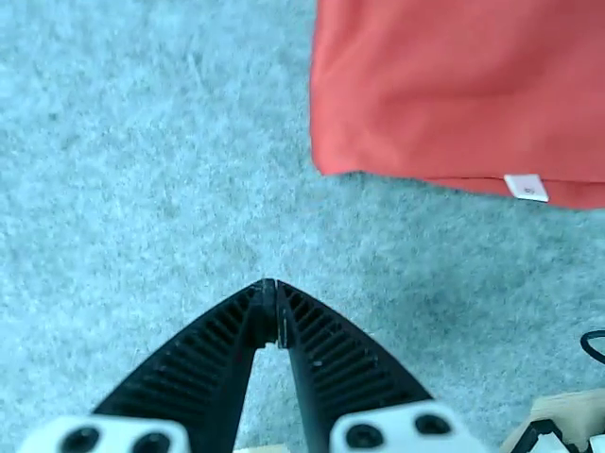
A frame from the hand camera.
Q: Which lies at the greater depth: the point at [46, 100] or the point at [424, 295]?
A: point at [424, 295]
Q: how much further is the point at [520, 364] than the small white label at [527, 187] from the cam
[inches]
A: 1.7
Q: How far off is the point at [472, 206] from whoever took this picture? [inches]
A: 9.2
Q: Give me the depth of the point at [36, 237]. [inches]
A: 9.4
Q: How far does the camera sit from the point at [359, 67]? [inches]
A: 8.0
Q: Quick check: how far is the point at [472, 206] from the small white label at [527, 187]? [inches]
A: 1.1
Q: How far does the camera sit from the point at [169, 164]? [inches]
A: 8.9
